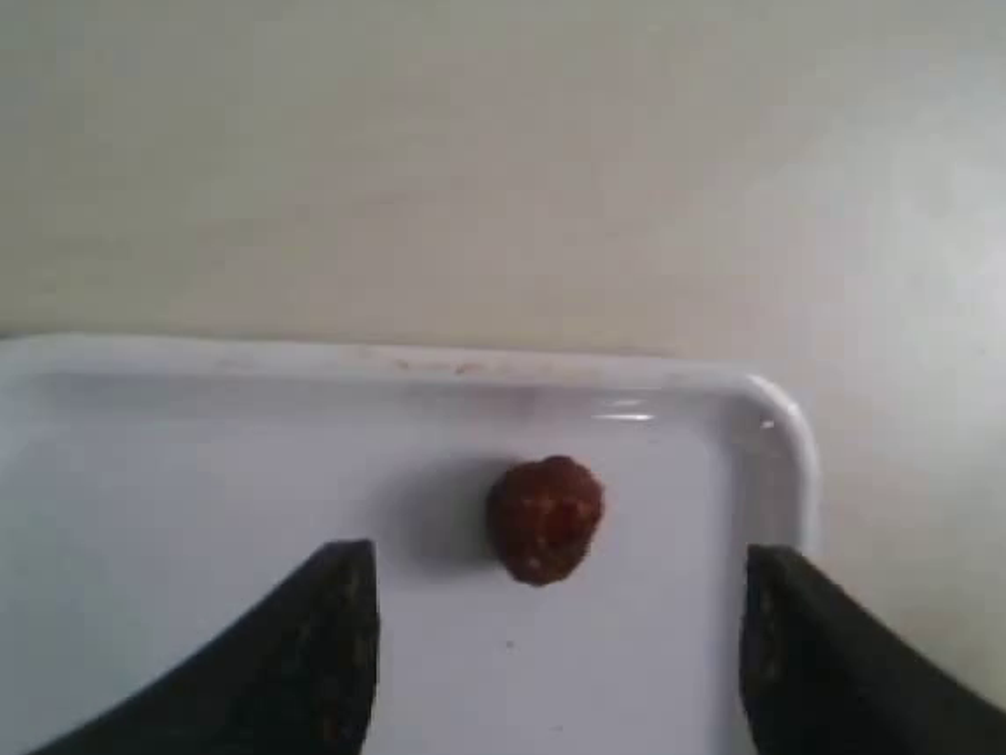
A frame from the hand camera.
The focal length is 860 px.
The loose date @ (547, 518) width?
around 2.3 cm
